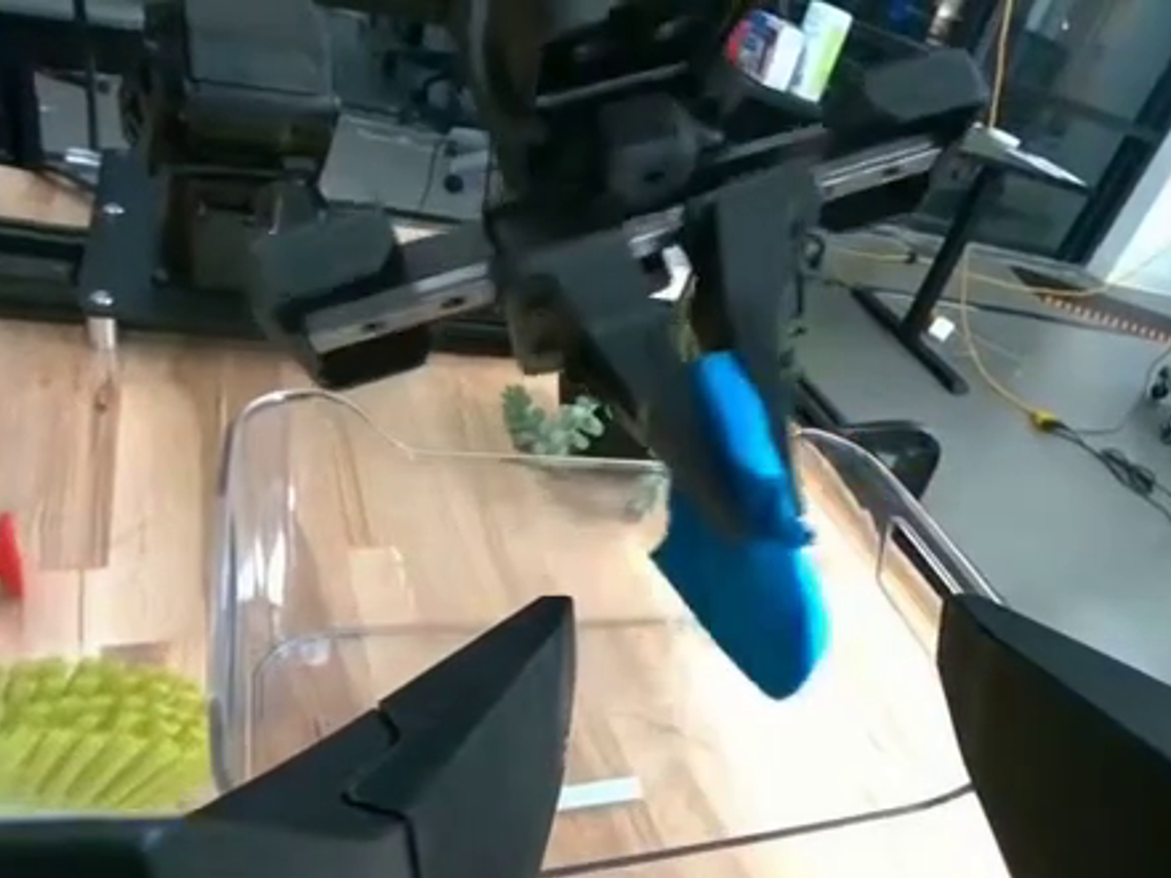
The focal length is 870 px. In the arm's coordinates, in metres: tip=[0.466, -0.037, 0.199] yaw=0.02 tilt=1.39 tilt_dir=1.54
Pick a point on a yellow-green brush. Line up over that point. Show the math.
Yellow-green brush: pixel (83, 730)
Going straight down, the gripper lands: below the picture
Offset right in the picture ≈ -0.138 m
Offset up in the picture ≈ 0.079 m
Picture right, in the arm's axes = (cos(yaw), sin(yaw)) = (cos(0.02), sin(0.02)) = (1.000, 0.020)
Picture up, in the arm's axes = (-sin(yaw), cos(yaw)) = (-0.020, 1.000)
Move = offset right × picture right + offset up × picture up = -0.138 × (1.000, 0.020) + 0.079 × (-0.020, 1.000) = (-0.140, 0.076) m
Goal = tip + move = (0.466, -0.037) + (-0.140, 0.076) = (0.326, 0.039) m
Distance to move = √((-0.140)² + 0.076²) = 0.159 m
Already lined up (within 0.02 m)? 0.159 ≥ 0.02, so no
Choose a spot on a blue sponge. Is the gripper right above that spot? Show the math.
Blue sponge: pixel (746, 584)
Going straight down, the gripper lands: below the picture
Offset right in the picture ≈ 0.014 m
Offset up in the picture ≈ 0.069 m
Picture right, in the arm's axes = (cos(yaw), sin(yaw)) = (cos(0.02), sin(0.02)) = (1.000, 0.020)
Picture up, in the arm's axes = (-sin(yaw), cos(yaw)) = (-0.020, 1.000)
Move = offset right × picture right + offset up × picture up = 0.014 × (1.000, 0.020) + 0.069 × (-0.020, 1.000) = (0.013, 0.069) m
Goal = tip + move = (0.466, -0.037) + (0.013, 0.069) = (0.479, 0.032) m
Distance to move = √(0.013² + 0.069²) = 0.070 m
Lined up (within 0.02 m)? 0.070 ≥ 0.02, so no
